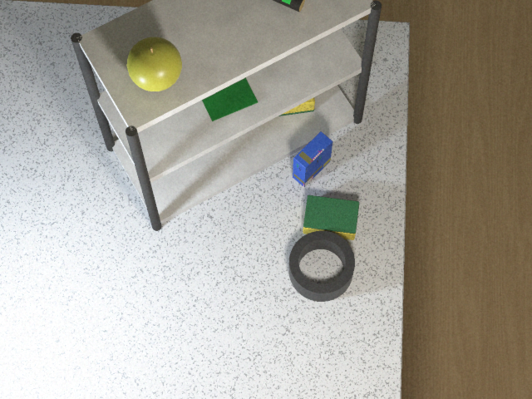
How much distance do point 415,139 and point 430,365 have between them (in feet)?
1.885

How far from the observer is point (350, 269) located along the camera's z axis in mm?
1874

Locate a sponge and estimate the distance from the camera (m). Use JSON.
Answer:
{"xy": [331, 216], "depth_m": 1.918}

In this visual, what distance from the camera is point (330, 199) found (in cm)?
192.9

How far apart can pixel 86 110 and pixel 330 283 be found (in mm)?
539

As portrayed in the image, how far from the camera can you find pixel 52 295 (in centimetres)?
191.0

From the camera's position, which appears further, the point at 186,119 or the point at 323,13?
the point at 186,119

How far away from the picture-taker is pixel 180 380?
1857mm

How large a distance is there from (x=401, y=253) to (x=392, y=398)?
24.5 centimetres

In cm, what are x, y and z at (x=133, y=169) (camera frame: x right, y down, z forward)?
(-22.7, -5.2, 197.6)

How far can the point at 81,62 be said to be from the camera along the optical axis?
1.701m

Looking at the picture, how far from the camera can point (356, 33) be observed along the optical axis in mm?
2087

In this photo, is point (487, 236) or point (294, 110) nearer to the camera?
point (294, 110)

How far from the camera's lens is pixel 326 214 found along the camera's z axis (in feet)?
6.295

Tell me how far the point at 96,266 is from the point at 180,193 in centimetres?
18.8

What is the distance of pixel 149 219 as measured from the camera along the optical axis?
195.8 centimetres

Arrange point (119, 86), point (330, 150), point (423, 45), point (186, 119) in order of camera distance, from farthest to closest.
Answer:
point (423, 45)
point (330, 150)
point (186, 119)
point (119, 86)

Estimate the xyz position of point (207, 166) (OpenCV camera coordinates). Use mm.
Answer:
(-100, -56, 1977)
